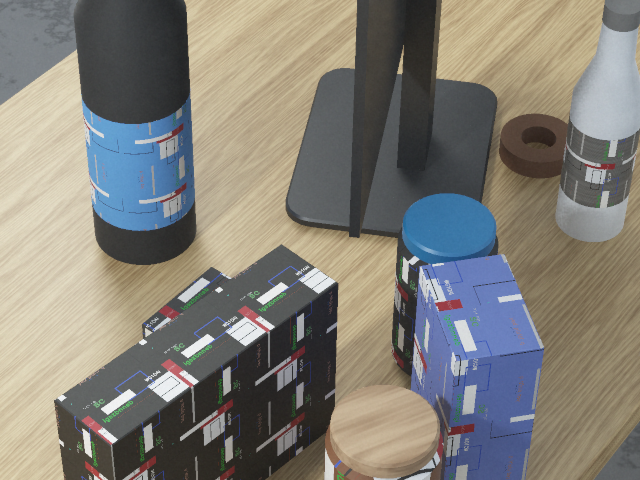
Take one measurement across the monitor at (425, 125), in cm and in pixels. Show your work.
Real span ~ 17.2 cm
Opposite edges: (314, 98), (491, 141)
Apparent span = sqrt((491 - 314)**2 + (141 - 98)**2) = 182 px
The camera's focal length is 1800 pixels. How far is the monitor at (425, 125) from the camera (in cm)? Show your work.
Distance from the camera = focal length * real span / apparent span = 1800 * 17.2 / 182 = 170.1 cm
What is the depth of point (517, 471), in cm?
133.7
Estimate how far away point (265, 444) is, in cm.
133.0
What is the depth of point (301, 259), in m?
1.307
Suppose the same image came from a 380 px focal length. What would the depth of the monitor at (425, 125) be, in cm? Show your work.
Distance from the camera = focal length * real span / apparent span = 380 * 17.2 / 182 = 35.9 cm
